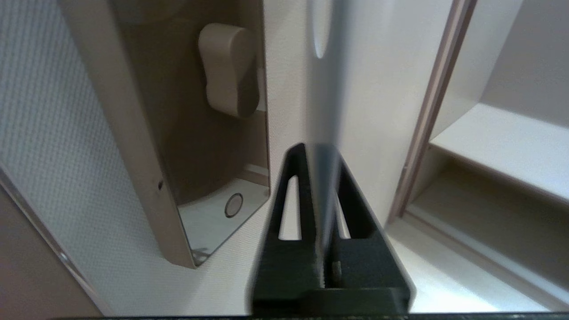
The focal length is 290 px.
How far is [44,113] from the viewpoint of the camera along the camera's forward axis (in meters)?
0.108

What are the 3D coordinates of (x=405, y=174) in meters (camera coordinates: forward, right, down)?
(1.050, 0.447, 0.039)

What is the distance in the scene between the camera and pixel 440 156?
1180 millimetres

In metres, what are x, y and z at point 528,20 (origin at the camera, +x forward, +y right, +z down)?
(1.005, 0.869, -0.505)

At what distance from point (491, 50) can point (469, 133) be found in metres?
0.298

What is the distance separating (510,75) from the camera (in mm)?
1102

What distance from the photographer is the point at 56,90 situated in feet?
0.355

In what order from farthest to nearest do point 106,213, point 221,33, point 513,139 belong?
point 513,139, point 106,213, point 221,33

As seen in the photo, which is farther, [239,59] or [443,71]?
[443,71]

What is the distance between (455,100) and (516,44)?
365 mm

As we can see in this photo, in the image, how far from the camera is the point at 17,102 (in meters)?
0.102

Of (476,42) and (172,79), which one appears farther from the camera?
(476,42)

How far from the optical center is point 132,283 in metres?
0.177

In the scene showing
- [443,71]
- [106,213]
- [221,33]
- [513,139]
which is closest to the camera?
[221,33]

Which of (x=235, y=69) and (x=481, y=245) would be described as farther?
(x=481, y=245)

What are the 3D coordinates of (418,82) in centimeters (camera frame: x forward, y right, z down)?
(70.1, 33.1, -20.0)

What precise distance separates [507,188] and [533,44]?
0.589 meters

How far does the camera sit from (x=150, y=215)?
0.160 meters

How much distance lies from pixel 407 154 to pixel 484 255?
49.1 cm

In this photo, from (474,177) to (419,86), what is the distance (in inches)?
32.43

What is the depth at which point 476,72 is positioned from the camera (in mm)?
995

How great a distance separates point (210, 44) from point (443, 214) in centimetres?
128.7

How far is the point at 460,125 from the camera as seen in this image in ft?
3.537
